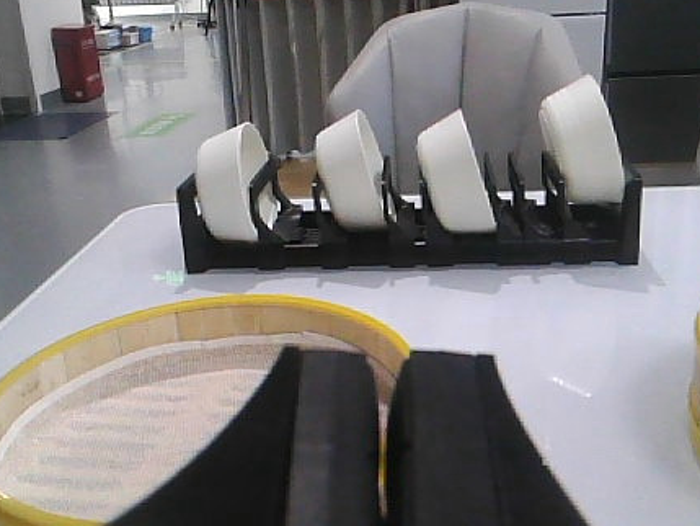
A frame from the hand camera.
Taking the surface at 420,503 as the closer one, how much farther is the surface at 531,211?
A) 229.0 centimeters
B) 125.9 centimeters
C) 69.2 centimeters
C
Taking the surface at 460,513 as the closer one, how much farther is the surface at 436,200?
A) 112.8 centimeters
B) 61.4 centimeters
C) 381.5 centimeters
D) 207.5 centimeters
B
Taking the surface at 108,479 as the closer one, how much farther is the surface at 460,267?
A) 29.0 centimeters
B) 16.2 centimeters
A
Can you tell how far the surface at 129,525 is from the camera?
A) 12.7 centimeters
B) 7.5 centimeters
B
